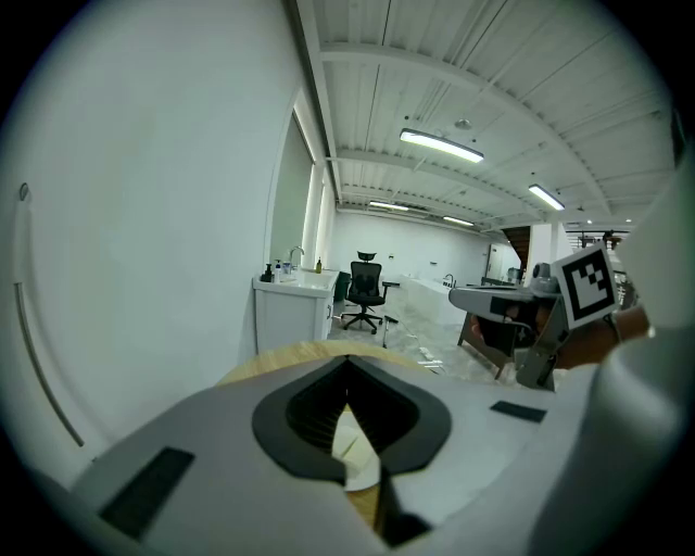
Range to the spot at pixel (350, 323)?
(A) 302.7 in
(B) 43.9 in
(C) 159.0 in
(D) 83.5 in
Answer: D
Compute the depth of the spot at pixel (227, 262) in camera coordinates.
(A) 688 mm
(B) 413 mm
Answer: A
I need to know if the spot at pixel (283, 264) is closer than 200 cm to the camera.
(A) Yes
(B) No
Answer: A
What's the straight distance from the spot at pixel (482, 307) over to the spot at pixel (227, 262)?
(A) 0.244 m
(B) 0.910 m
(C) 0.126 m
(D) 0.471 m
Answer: B
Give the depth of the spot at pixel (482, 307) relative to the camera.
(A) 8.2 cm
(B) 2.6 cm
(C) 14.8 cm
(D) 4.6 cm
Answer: C
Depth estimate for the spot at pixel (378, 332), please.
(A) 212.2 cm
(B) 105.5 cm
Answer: A
